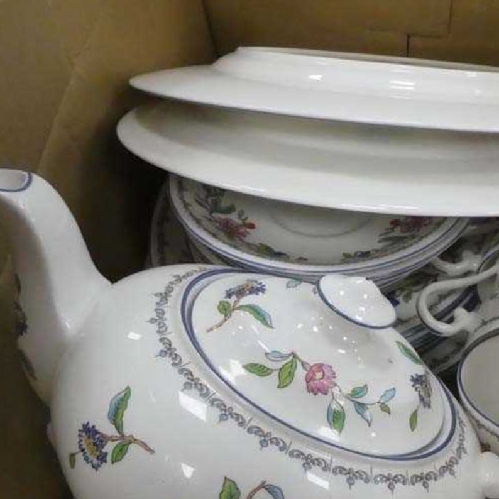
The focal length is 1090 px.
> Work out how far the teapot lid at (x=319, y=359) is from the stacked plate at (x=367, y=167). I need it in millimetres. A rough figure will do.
About 119 mm
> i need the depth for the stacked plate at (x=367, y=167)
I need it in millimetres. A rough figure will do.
About 441 mm
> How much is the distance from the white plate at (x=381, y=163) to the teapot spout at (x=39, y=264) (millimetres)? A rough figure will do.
About 148 mm
